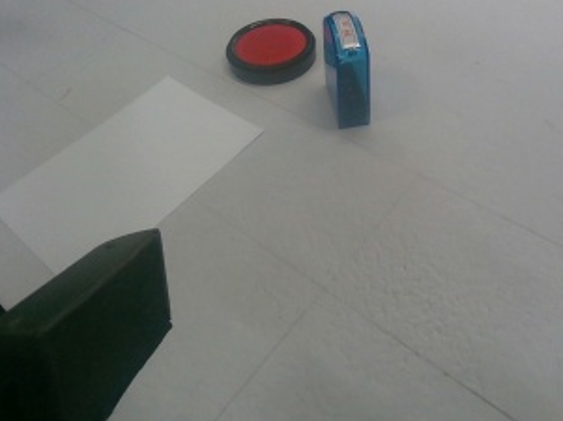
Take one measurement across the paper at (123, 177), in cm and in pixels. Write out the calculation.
Physical size ≈ 14.8 cm
Edge pixels: (28, 244), (223, 108)
Apparent size = √((223 - 28)² + (244 - 108)²) = 238 px
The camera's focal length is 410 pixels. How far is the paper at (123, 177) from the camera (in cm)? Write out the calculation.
Depth = focal length · physical size / apparent size = 410 · 14.8 / 238 = 25.5 cm
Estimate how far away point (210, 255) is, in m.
0.22
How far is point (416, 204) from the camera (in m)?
0.23
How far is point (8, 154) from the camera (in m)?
0.28
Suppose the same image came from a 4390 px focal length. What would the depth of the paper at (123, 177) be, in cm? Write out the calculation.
Depth = focal length · physical size / apparent size = 4390 · 14.8 / 238 = 273.0 cm
